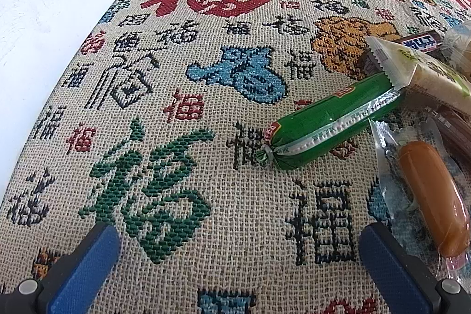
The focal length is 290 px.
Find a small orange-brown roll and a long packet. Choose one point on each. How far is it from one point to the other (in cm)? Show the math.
Small orange-brown roll: at (426, 175), depth ≈ 10.6 cm
Long packet: at (311, 131), depth ≈ 12.0 cm
Offset across the image ≈ 5.5 cm
Depth offset = 12.0 - 10.6 = 1.4 cm
Straight-line distance = sqrt(offset across the image^2 + depth offset^2) = sqrt(5.5^2 + 1.4^2) = 5.7 cm
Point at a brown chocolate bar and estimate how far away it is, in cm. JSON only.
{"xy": [429, 42], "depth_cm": 16.4}
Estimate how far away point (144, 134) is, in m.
0.14
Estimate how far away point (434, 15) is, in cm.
24.4
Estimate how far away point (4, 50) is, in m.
0.11
